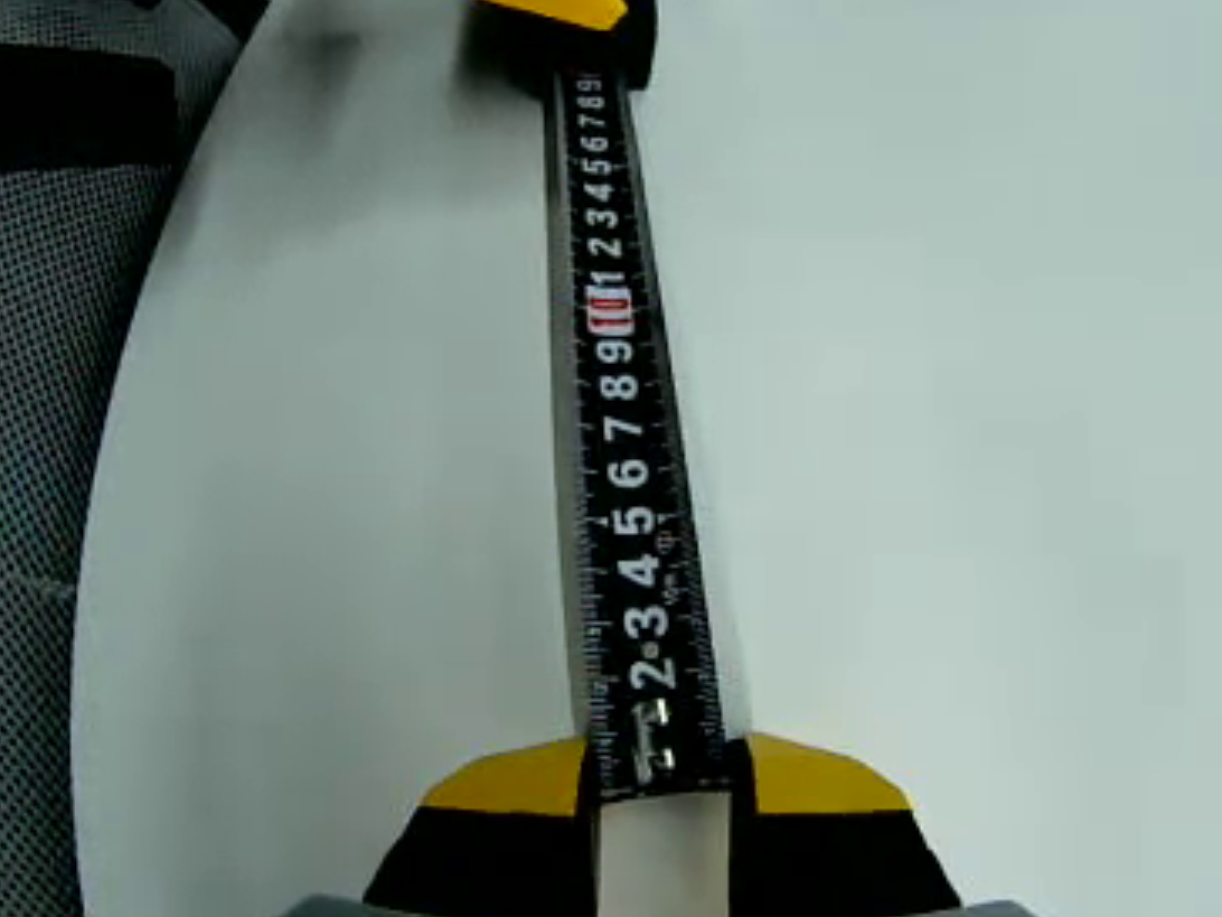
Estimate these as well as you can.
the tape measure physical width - 0.022 m
